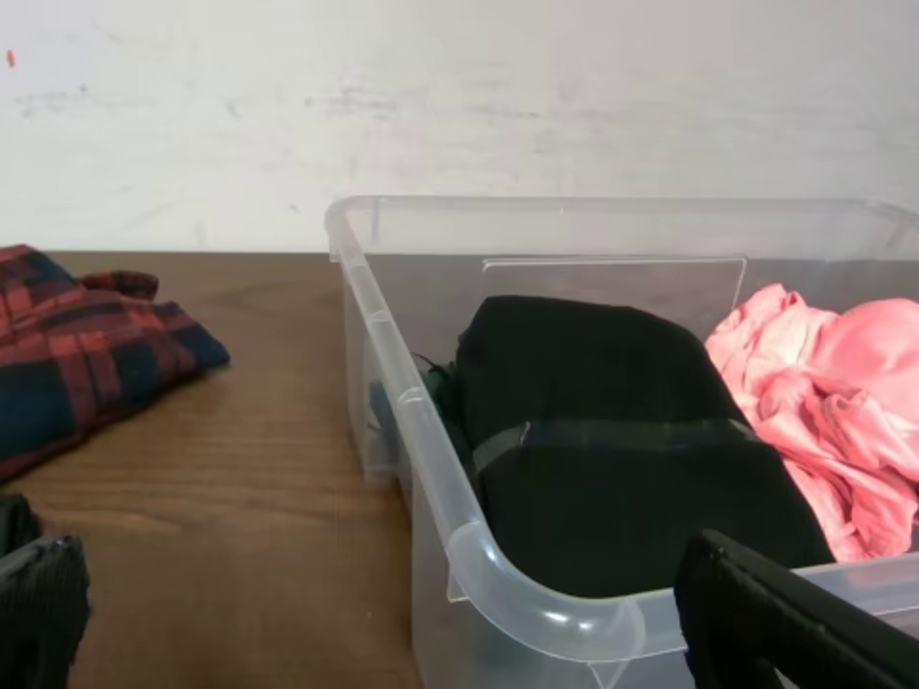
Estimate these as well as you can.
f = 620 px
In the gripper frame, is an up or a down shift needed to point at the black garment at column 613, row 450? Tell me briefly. The gripper should go down.
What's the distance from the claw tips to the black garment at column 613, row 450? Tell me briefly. Estimated at 18.6 cm.
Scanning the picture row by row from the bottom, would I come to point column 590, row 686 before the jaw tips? Yes.
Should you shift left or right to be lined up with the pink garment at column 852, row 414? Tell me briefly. From what I can see, right.
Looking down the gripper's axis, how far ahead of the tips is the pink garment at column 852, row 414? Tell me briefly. The pink garment at column 852, row 414 is 18.0 cm ahead.
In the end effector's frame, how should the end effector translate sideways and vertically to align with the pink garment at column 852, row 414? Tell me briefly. It's 23.2 cm right and 8.7 cm down.
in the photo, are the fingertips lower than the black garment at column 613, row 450 Yes.
